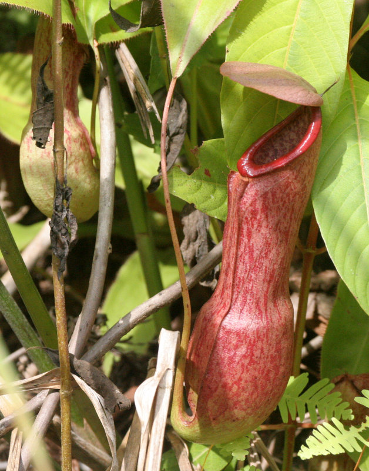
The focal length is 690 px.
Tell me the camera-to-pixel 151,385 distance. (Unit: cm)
I'd estimate 24.6 cm.
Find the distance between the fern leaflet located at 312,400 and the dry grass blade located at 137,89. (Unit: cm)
Best guess: 14.1 cm.
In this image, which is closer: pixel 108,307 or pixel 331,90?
Should be pixel 331,90.
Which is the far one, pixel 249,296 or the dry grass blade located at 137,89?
The farther one is the dry grass blade located at 137,89.
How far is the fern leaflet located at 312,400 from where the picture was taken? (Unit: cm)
Close to 26.6 cm.
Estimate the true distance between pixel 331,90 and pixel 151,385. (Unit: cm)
My estimate is 12.2 cm.
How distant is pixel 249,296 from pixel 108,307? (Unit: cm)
Roughly 15.4 cm.
